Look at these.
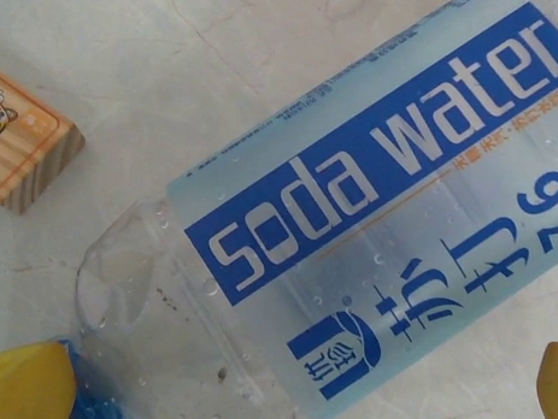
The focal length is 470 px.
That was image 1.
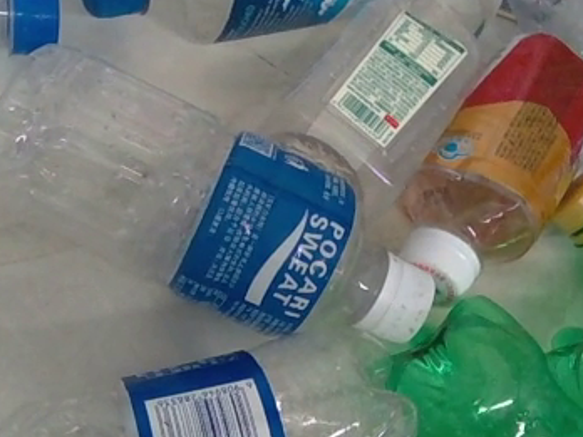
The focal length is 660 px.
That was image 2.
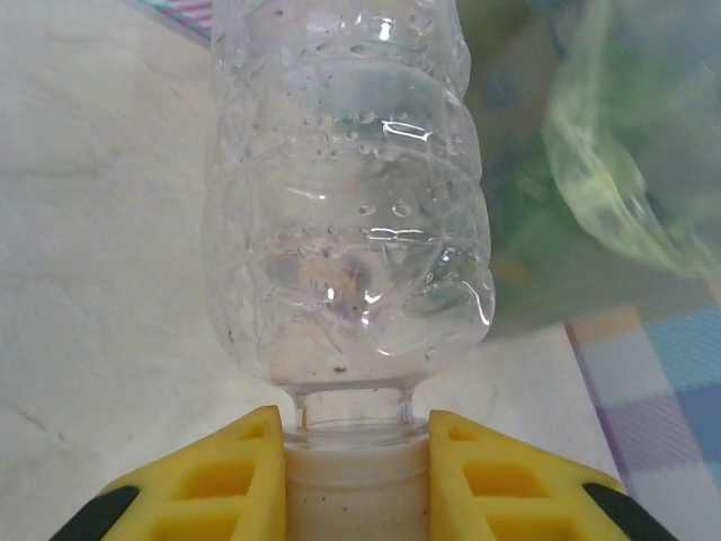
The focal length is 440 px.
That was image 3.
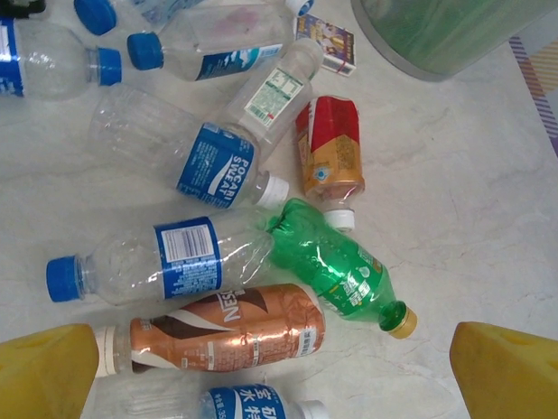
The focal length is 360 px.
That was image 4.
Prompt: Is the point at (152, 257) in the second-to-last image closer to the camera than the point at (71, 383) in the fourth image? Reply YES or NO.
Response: NO

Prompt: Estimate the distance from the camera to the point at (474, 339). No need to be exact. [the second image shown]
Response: approx. 0.24 meters

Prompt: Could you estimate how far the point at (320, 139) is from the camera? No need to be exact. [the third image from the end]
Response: approx. 0.24 meters

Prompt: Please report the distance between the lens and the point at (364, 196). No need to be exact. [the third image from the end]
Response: approx. 0.24 meters

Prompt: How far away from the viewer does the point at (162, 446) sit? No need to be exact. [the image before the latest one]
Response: approx. 0.19 meters

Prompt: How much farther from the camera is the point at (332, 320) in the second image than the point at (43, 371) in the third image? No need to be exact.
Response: 0.06 meters

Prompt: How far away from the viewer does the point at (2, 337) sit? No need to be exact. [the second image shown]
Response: approx. 0.22 meters

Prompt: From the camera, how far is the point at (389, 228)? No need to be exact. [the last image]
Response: approx. 0.40 meters

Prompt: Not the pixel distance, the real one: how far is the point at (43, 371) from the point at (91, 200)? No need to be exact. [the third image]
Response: approx. 0.08 meters

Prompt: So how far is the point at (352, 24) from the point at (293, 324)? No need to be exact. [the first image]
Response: approx. 0.12 meters

